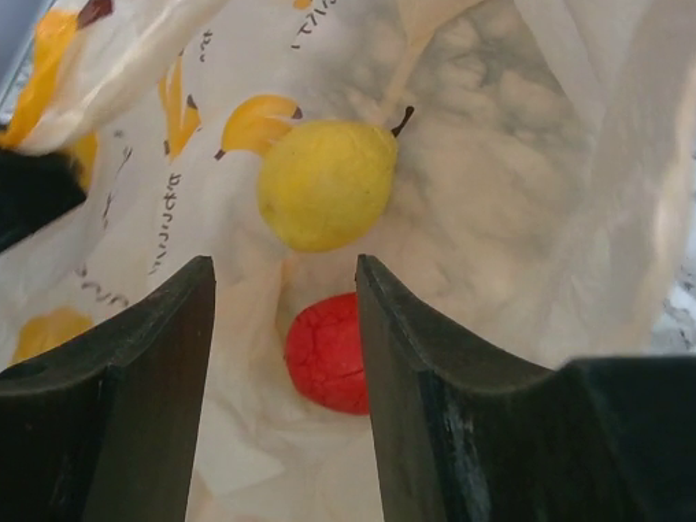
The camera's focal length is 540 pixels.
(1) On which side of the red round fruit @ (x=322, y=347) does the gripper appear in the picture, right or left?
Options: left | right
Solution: left
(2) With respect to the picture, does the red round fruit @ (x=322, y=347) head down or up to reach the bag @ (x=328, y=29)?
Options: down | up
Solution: up
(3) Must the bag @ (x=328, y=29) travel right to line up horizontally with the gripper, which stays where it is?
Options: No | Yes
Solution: No
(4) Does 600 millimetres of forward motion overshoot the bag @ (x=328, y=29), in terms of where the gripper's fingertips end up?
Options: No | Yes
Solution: Yes
